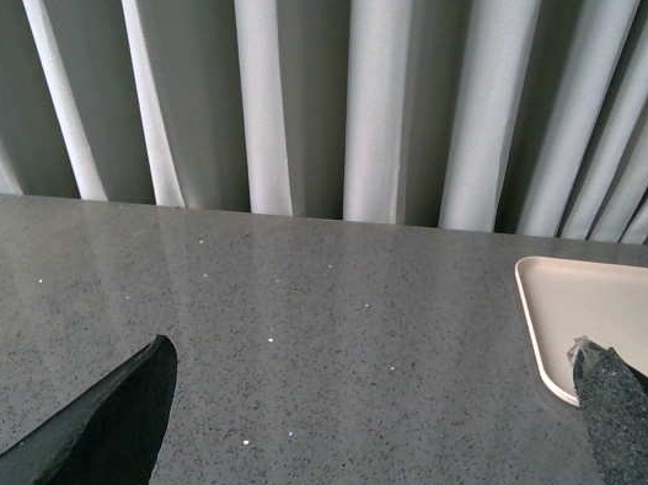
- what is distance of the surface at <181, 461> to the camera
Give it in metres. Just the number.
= 0.348
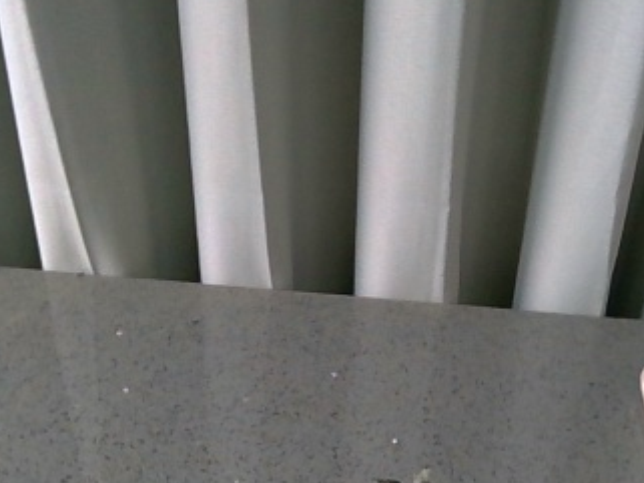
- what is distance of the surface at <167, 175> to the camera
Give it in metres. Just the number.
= 0.677
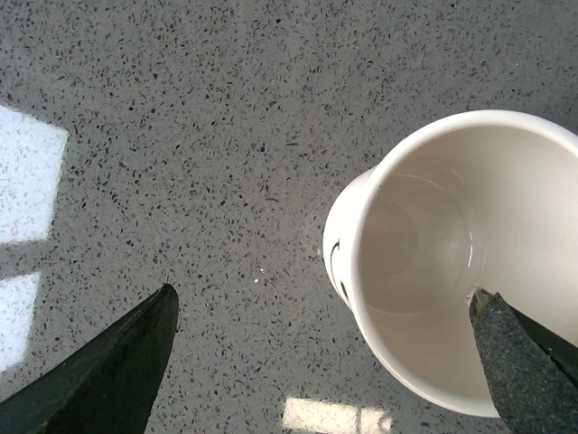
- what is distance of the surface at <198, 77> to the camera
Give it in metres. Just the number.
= 0.191
